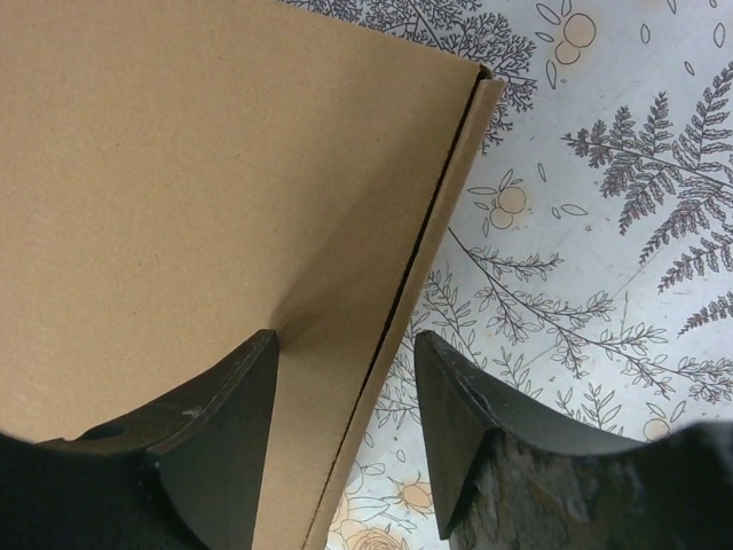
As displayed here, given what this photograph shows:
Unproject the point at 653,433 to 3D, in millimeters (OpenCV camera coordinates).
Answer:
(111, 61, 194)

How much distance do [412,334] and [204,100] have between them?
11.8 centimetres

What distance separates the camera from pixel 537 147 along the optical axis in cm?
18.0

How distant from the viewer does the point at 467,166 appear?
13.3 cm

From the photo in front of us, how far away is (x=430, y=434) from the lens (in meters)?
0.121

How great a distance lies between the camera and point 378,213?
5.43 inches

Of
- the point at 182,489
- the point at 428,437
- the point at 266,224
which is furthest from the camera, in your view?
the point at 266,224

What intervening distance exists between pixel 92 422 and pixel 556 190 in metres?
0.186

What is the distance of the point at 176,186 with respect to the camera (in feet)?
0.480

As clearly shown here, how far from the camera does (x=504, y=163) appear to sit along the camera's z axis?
0.184 m

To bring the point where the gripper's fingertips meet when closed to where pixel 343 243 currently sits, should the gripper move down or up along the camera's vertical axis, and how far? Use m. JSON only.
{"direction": "up", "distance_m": 0.029}

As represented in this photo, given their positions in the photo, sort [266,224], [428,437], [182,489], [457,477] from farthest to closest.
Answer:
1. [266,224]
2. [428,437]
3. [457,477]
4. [182,489]

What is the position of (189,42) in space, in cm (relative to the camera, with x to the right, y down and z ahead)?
(-5.0, -6.5, 13.7)

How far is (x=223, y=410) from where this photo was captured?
0.281 feet

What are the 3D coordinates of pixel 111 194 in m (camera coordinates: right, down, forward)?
(-0.079, -0.025, 0.151)

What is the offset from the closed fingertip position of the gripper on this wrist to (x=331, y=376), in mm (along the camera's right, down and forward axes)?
(-4, 11, 2)

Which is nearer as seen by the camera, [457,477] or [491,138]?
[457,477]

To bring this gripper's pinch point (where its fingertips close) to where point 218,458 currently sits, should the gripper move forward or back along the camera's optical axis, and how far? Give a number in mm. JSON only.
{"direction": "back", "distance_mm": 68}

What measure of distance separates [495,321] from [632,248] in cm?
5.5

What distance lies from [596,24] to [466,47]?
0.140ft

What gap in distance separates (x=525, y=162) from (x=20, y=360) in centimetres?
19.5

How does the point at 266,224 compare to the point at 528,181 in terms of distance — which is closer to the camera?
the point at 266,224

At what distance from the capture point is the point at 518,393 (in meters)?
0.095

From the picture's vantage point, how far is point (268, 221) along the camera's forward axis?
0.144 metres

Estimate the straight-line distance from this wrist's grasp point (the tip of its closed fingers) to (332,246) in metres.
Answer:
0.029

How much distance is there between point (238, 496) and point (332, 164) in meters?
0.086

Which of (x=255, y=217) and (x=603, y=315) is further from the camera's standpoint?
(x=603, y=315)
